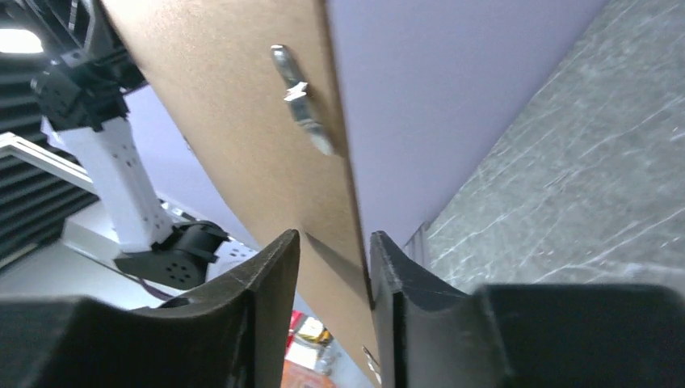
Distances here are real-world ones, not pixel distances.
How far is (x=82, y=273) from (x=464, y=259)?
366.0 cm

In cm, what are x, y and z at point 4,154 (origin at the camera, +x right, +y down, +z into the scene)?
(-78.8, -8.6, 79.4)

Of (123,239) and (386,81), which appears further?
(386,81)

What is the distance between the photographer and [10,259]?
275.6 centimetres

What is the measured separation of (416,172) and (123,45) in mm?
551

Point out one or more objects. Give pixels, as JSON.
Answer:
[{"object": "small metal clip", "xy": [300, 97]}]

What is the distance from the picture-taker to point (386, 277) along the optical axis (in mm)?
94

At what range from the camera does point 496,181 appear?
1.920 ft

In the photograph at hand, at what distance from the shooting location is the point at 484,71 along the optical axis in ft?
2.033

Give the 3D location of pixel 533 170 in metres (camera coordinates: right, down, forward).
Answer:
(0.266, -0.031, 0.501)

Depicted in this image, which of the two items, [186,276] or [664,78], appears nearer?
[664,78]

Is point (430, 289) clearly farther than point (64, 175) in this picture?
No

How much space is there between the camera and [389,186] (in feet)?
2.461

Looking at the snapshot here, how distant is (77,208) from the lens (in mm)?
3171

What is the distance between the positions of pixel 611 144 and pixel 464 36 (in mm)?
315

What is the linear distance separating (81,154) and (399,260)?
0.471 metres

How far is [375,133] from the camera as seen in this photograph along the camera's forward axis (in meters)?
0.698

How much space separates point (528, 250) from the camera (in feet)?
1.404
